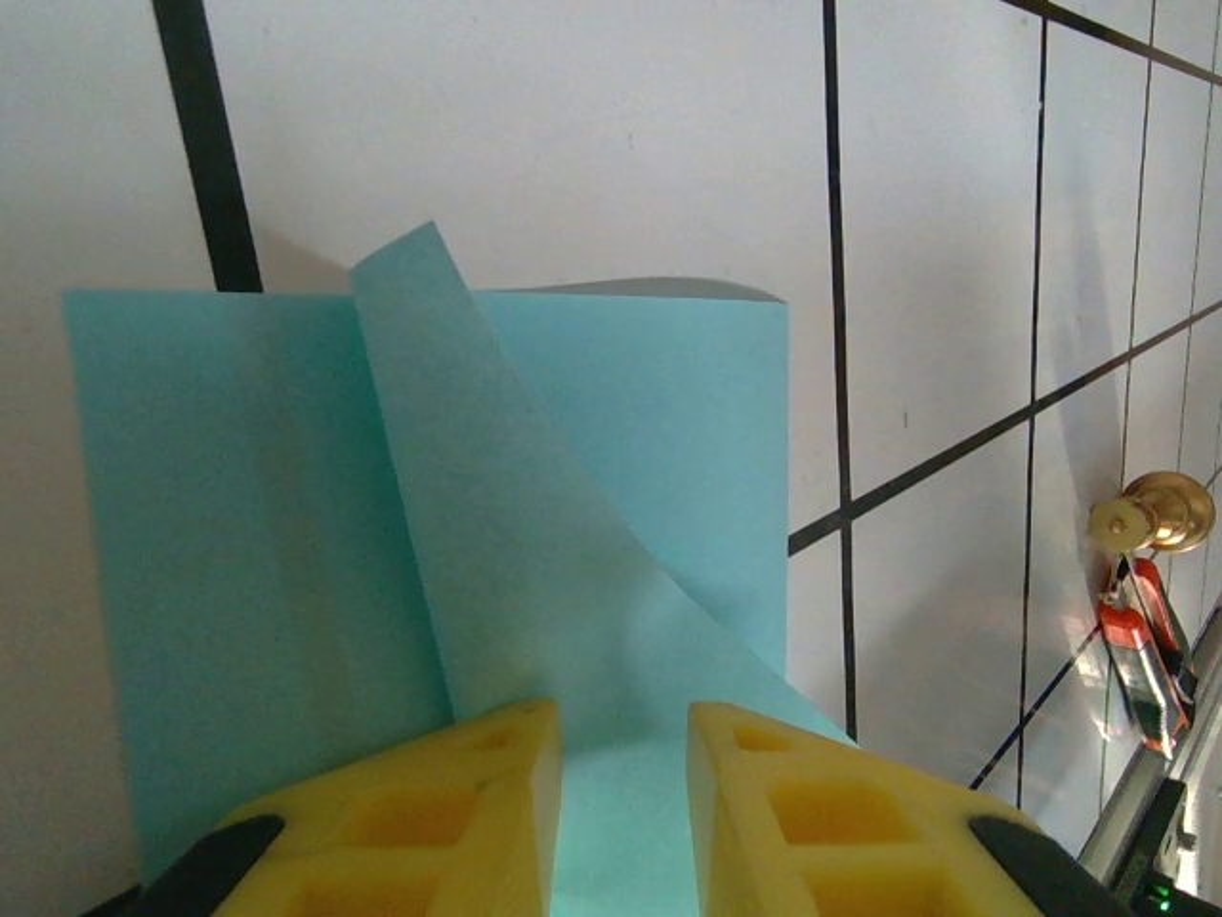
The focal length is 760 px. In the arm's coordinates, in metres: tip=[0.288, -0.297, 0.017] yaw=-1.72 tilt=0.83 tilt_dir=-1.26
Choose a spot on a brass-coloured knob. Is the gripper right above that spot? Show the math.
Brass-coloured knob: pixel (1158, 511)
Spot straight below the gripper: (586, 722)
Offset right in the picture: about 0.256 m
Offset up in the picture: about -0.003 m
Picture right, in the arm's axes = (cos(yaw), sin(yaw)) = (cos(-1.72), sin(-1.72)) = (-0.149, -0.989)
Picture up, in the arm's axes = (-sin(yaw), cos(yaw)) = (0.989, -0.149)
Move = offset right * picture right + offset up * picture up = 0.256 * (-0.149, -0.989) + (-0.003) * (0.989, -0.149) = (-0.041, -0.253) m
Target = tip + move = (0.288, -0.297) + (-0.041, -0.253) = (0.247, -0.550) m
Distance to move = sqrt((-0.041)^2 + (-0.253)^2) = 0.256 m
Lined up (within 0.02 m)? 0.256 >= 0.02, so no
